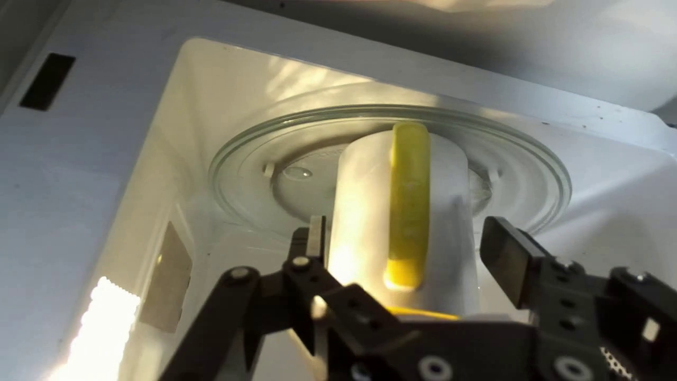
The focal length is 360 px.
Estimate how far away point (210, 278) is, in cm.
37.6
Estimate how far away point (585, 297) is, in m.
0.097
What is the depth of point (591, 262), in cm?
26.9
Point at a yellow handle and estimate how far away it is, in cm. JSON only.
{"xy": [410, 151], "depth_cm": 16.4}
